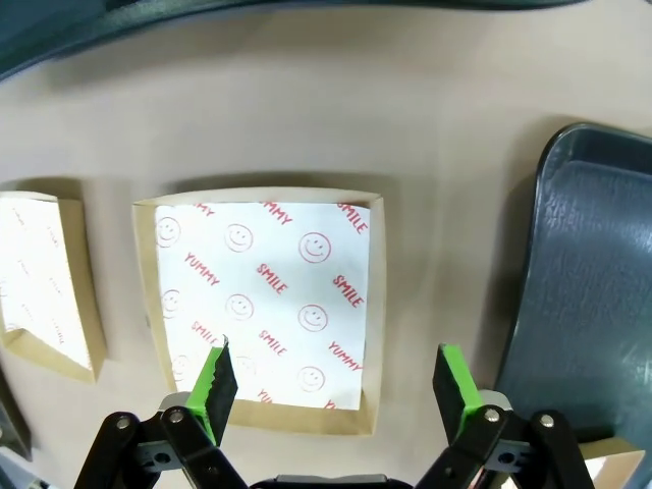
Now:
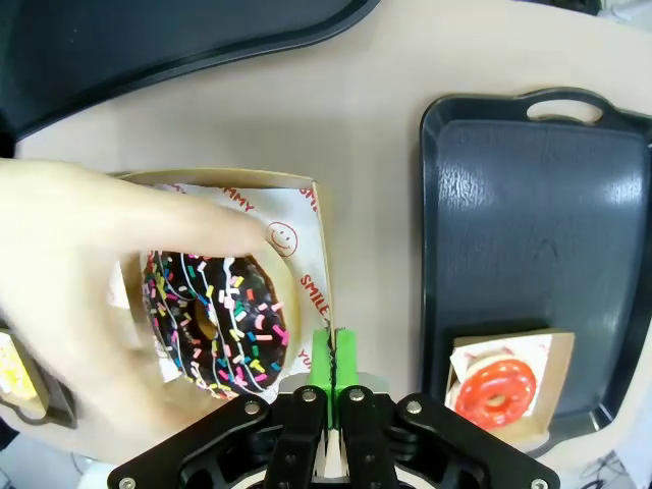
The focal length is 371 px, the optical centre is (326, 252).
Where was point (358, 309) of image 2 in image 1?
[387, 410]
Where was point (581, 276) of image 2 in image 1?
out of view
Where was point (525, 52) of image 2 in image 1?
out of view
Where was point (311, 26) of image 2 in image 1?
out of view
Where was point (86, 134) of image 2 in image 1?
[30, 119]
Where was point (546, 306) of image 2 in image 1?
[619, 412]
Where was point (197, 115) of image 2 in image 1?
[172, 101]
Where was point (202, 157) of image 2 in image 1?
[175, 167]
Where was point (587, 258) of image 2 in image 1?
out of view
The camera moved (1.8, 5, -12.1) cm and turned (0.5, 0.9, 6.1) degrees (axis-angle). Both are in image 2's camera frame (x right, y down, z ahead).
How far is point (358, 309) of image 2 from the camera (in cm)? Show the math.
Same point in image 1: (387, 410)
Lens distortion: too large to triangulate
Estimated depth ≈ 35.3 cm
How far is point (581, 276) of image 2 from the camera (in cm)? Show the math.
Same point in image 1: out of view, so can't triangulate
Estimated depth ≈ 32.0 cm
